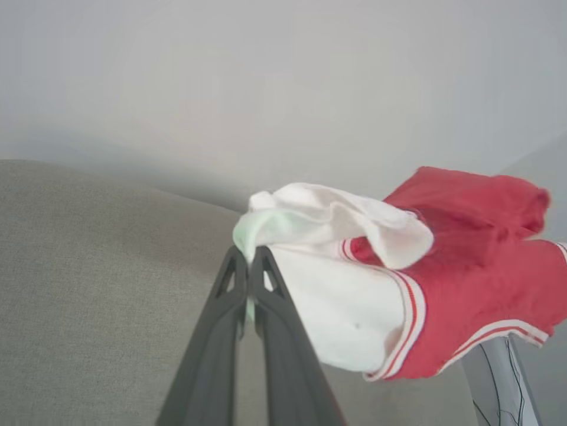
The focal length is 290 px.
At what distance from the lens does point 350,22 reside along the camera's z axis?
41.9cm

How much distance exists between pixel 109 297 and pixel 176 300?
0.307 ft

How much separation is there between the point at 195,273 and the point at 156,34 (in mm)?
377

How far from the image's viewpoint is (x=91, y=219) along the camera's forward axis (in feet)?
1.34

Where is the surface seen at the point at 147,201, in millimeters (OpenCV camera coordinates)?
(-233, -20, 475)

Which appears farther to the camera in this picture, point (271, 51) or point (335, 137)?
point (335, 137)

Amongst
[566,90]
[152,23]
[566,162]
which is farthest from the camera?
[566,162]

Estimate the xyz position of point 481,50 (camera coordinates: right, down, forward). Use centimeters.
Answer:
(31.2, -25.6, 46.7)

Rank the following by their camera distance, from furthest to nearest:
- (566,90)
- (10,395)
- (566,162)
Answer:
(566,162) → (566,90) → (10,395)

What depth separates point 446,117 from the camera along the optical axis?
57.5 cm

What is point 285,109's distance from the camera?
0.54 m

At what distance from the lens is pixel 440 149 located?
25.54 inches

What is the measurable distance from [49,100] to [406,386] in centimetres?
92.6

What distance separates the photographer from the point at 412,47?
1.496 ft

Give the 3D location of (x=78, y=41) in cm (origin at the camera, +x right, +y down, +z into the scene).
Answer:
(-32.0, -26.9, 40.5)

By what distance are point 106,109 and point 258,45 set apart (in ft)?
1.04

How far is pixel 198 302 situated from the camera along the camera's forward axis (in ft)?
1.45

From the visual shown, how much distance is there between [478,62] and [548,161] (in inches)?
14.90

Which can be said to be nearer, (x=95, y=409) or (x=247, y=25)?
(x=95, y=409)

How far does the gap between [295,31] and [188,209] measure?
1.109 feet

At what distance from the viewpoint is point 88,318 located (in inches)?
13.77

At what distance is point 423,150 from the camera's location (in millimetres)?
646
